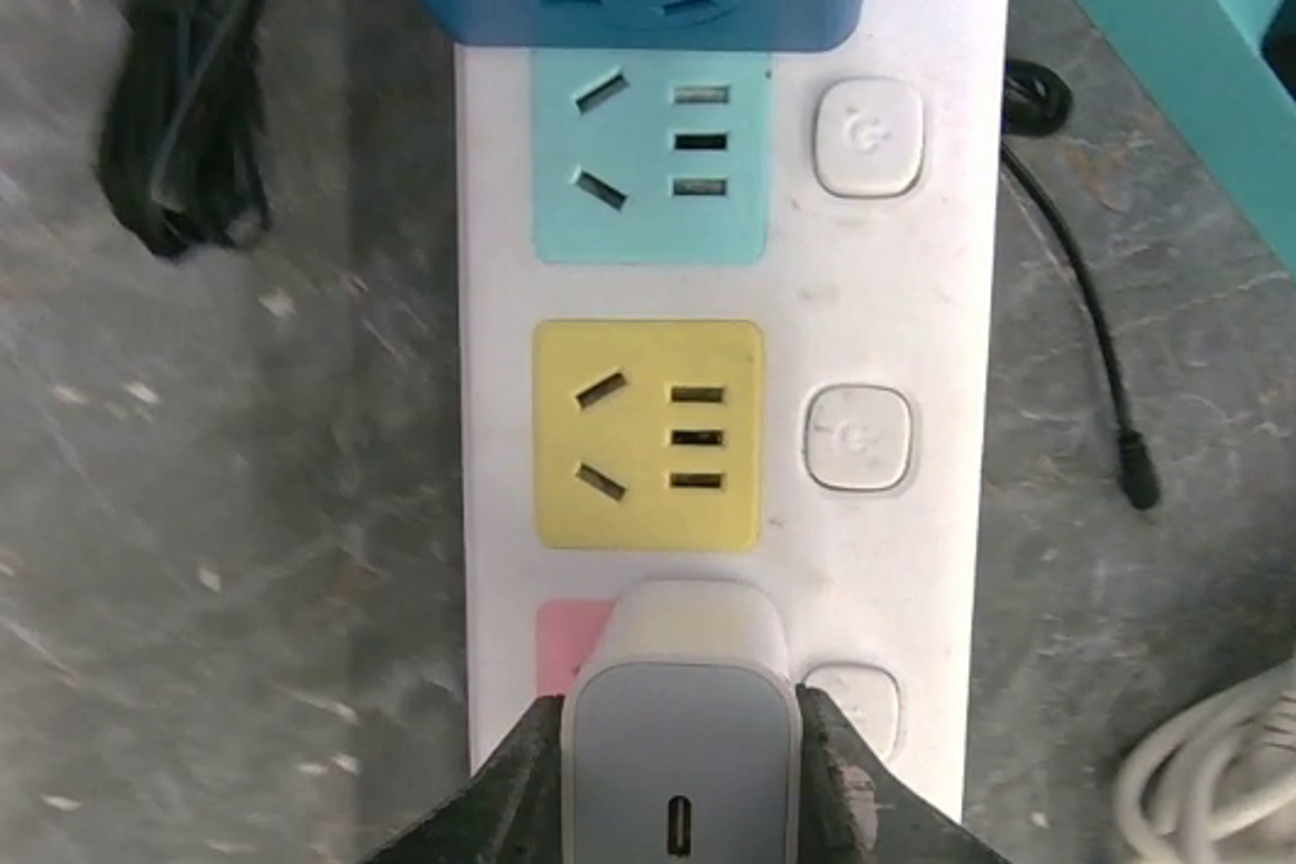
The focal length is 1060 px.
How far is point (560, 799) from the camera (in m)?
0.13
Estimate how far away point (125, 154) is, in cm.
16.2
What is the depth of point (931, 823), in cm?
9.6
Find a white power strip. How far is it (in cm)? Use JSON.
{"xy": [870, 286], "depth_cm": 15.0}
